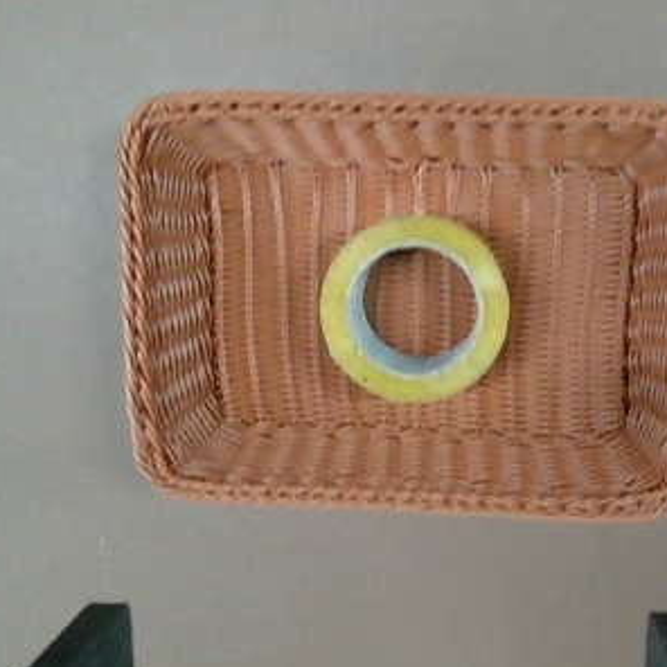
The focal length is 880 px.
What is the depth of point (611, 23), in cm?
54.2
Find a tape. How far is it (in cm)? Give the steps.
Position in the image: (402, 377)
Edge pixels: (321, 309), (508, 309)
Size in the image = 508 - 321 = 187 px
Real size ≈ 11.2 cm
Depth = focal length * real size / size in the image = 880 * 11.2 / 187 = 52.7 cm
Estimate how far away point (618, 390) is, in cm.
56.9
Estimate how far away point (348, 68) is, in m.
0.556
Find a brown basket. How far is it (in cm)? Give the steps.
Position in the image: (246, 185)
Edge pixels: (408, 508), (420, 98)
Size in the image = sqrt((420 - 408)^2 + (508 - 98)^2) = 410 px
Real size ≈ 24.3 cm
Depth = focal length * real size / size in the image = 880 * 24.3 / 410 = 52.2 cm
